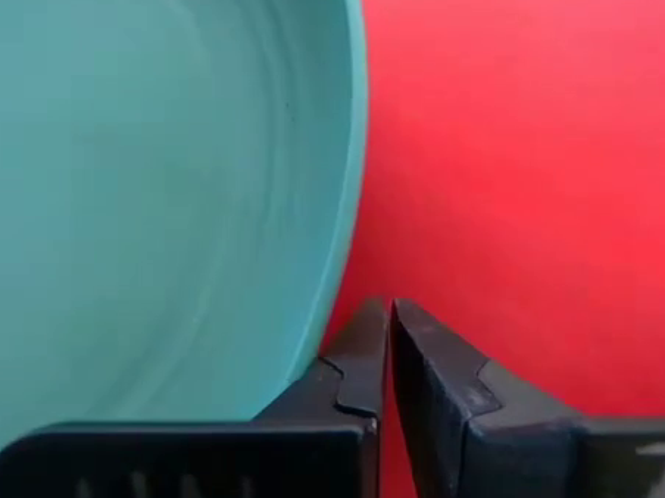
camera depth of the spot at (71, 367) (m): 0.135
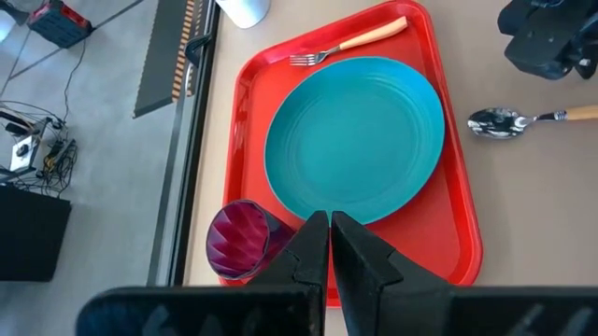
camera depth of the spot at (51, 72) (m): 3.749
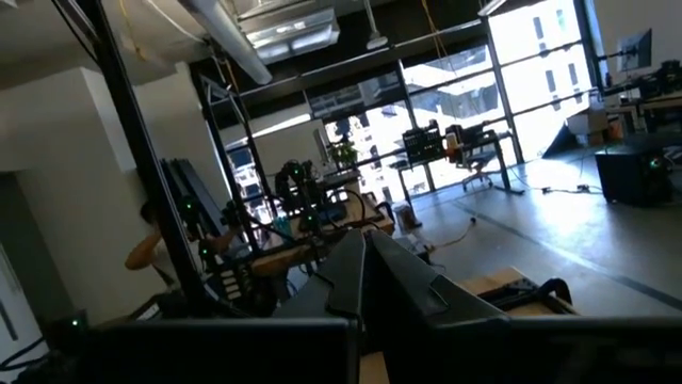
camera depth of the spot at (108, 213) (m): 3.062
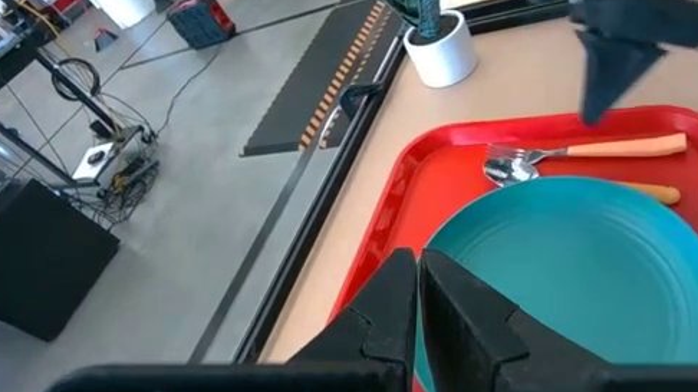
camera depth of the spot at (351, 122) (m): 0.755
